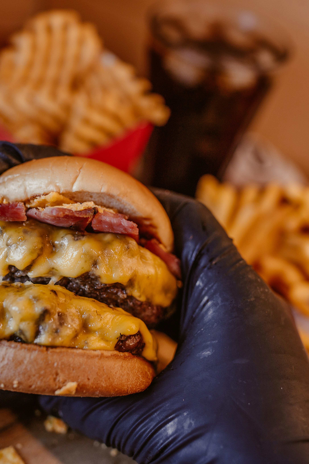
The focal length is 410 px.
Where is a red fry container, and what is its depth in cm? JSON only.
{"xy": [124, 148], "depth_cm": 33.5}
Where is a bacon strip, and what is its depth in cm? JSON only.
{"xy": [63, 216], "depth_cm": 18.0}
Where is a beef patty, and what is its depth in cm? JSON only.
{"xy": [98, 293], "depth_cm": 19.0}
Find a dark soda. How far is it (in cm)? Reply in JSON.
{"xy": [204, 96], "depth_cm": 31.3}
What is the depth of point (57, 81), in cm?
38.5
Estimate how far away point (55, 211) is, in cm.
17.9
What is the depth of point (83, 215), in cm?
18.1
